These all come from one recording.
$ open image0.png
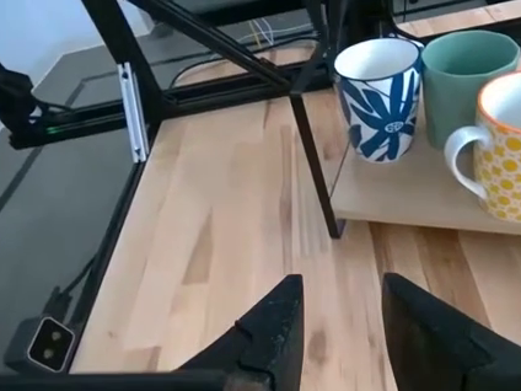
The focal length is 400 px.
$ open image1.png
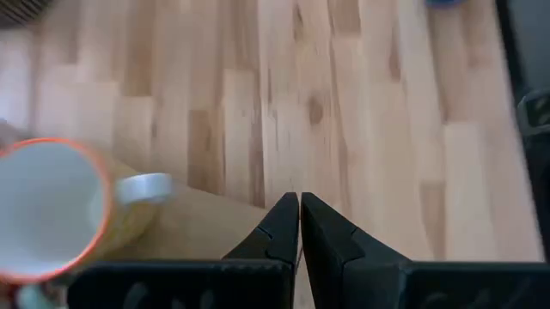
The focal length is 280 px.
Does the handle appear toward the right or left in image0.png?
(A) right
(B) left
(A)
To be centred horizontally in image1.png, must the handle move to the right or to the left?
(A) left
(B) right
(B)
